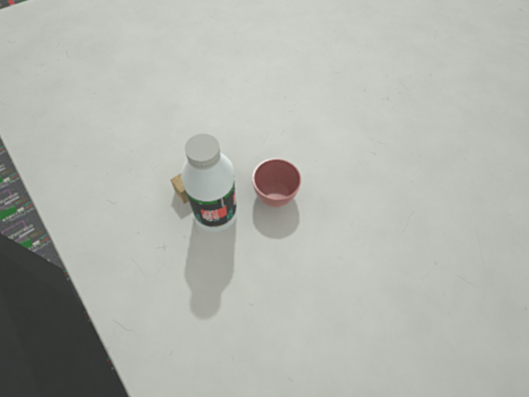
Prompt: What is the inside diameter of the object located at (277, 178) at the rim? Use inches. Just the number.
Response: 2.1

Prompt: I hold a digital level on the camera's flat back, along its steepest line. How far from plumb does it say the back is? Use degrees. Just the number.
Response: 61

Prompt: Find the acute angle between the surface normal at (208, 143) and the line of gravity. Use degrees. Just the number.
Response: 0

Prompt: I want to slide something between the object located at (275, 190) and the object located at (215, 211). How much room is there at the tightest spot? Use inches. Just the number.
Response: 0.9

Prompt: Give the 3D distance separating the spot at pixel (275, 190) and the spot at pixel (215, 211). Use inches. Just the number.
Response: 3.9

